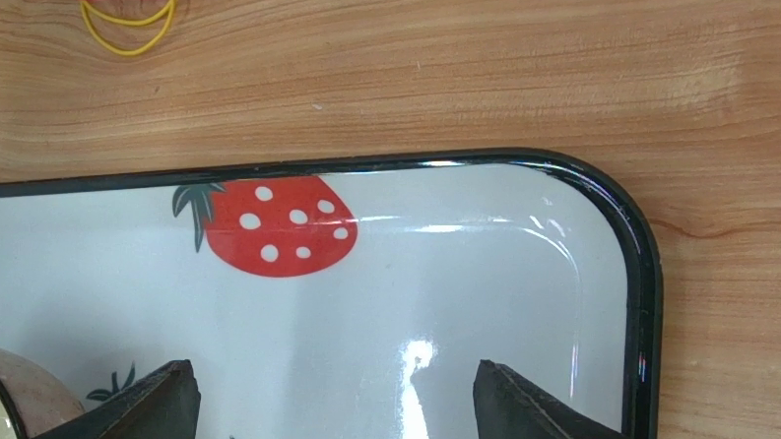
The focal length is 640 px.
gripper approach offset of the strawberry tray at (638,281) ... 0.036 metres
the strawberry tray at (638,281) L/R of the fingertips ... right
